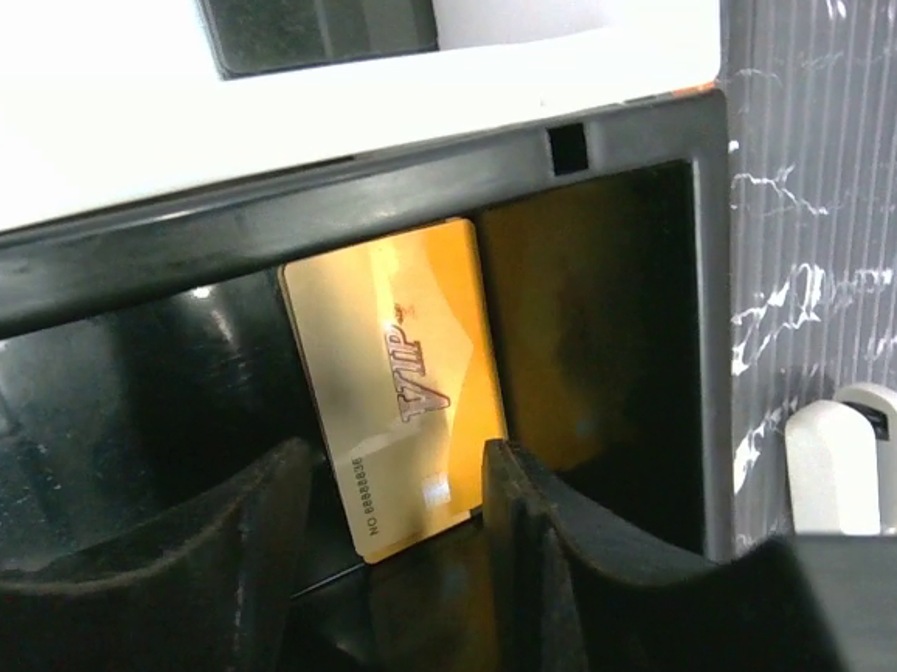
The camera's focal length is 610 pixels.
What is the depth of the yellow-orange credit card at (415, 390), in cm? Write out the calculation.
Real span ≈ 5.3 cm
Edge pixels: (319, 415), (494, 370)
Span in the image = √((494 − 319)² + (415 − 370)²) = 181 px
Depth = focal length × real span / span in the image = 610 × 5.3 / 181 = 17.9 cm
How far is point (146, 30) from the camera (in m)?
0.127
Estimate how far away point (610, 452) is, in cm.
14.6
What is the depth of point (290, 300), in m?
0.151
